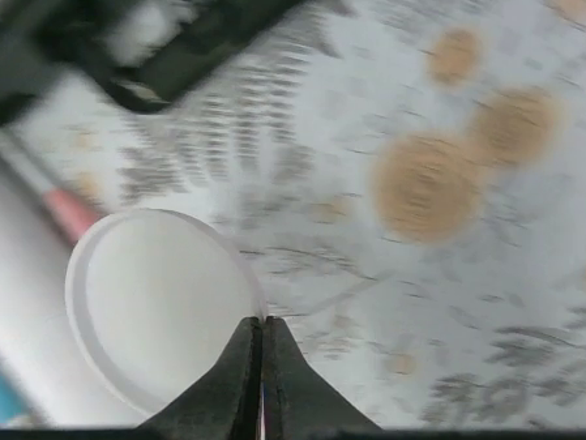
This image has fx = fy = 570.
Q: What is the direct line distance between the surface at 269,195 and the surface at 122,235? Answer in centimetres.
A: 13.6 centimetres
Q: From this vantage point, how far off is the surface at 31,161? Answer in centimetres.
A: 34.0 centimetres
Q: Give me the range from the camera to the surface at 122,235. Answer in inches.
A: 5.8 inches
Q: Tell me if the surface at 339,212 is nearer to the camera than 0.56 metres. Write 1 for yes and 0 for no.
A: 1
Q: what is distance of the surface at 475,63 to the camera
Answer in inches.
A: 9.5 inches
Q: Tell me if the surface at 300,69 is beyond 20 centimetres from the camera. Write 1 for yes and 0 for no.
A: 1
